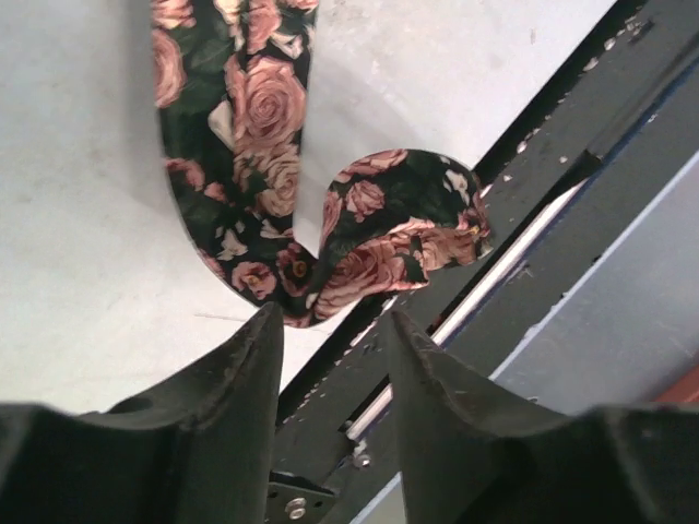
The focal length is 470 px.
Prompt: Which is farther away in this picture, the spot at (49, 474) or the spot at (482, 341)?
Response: spot at (482, 341)

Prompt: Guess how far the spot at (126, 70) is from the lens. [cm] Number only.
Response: 16.7

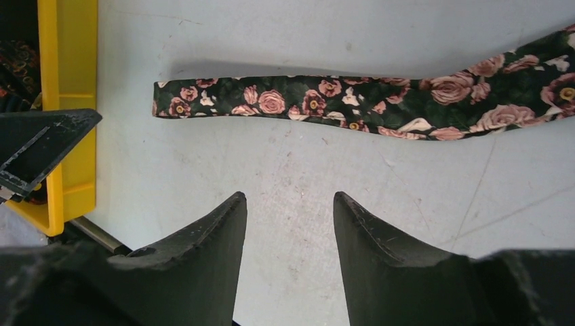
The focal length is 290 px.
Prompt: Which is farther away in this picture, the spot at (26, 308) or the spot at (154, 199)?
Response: spot at (154, 199)

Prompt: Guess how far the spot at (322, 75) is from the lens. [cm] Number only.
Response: 24.3

